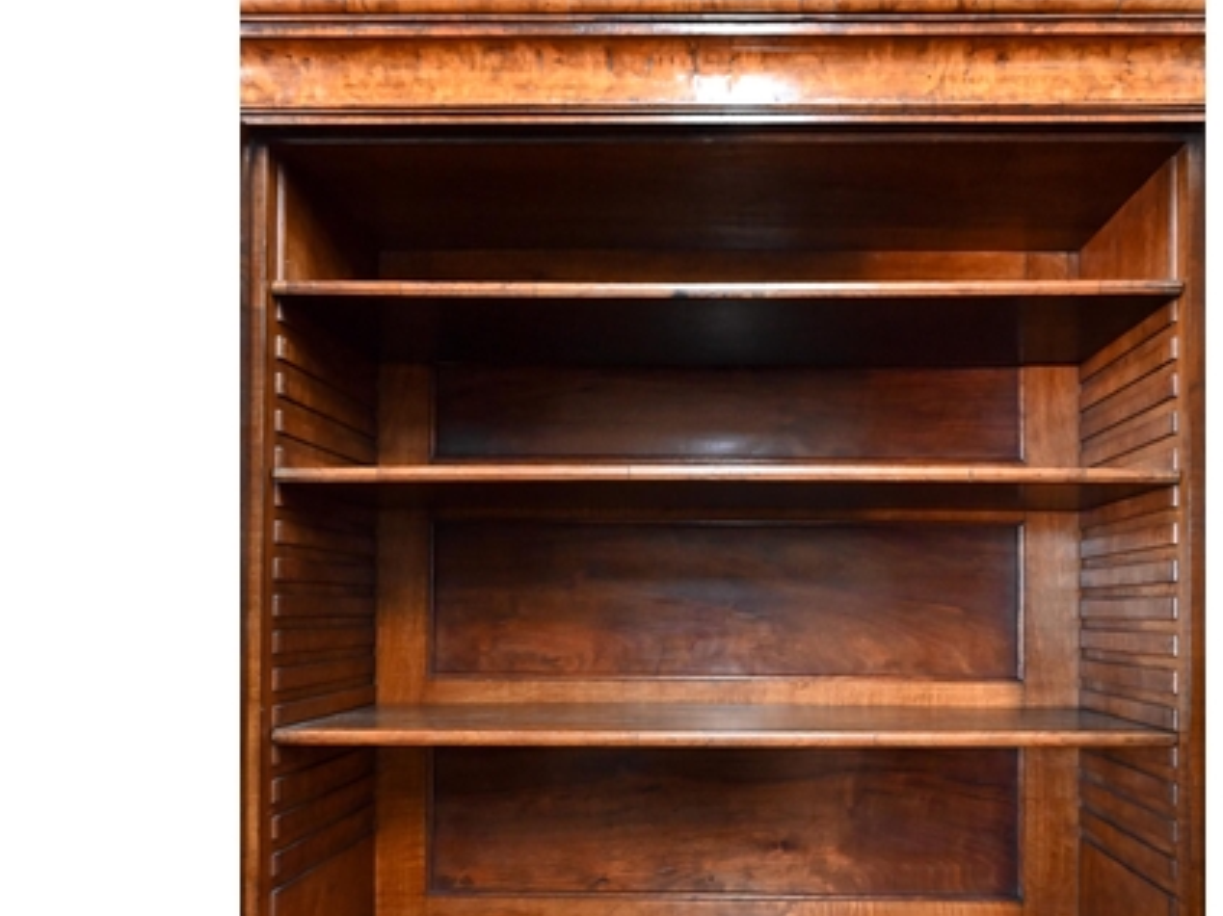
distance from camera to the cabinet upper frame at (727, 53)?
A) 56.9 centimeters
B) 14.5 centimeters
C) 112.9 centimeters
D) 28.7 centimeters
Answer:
C
